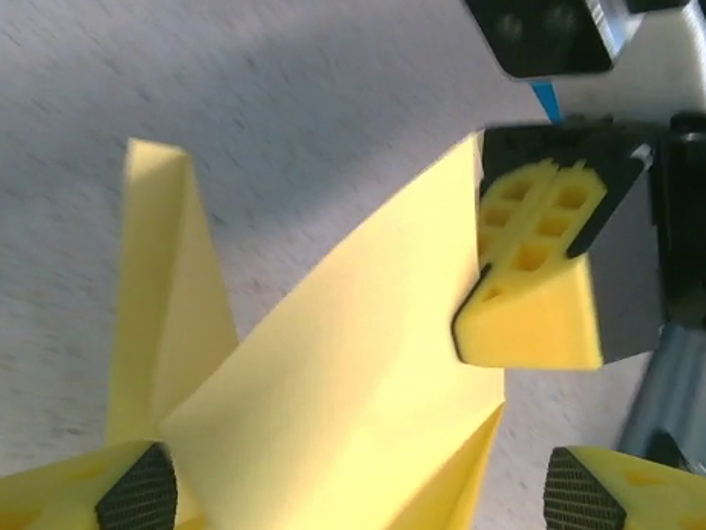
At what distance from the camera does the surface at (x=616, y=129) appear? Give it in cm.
18.0 centimetres.
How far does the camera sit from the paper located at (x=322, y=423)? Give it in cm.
The camera is 12.3 centimetres from the paper located at (x=322, y=423).
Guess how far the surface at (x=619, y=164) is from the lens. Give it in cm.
Roughly 16.7 centimetres.
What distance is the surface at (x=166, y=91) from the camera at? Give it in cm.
Looks like 29.0 centimetres.
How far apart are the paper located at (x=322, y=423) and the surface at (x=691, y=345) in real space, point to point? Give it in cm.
Around 59.7 centimetres, point to point.
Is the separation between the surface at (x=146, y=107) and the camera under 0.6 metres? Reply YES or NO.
YES
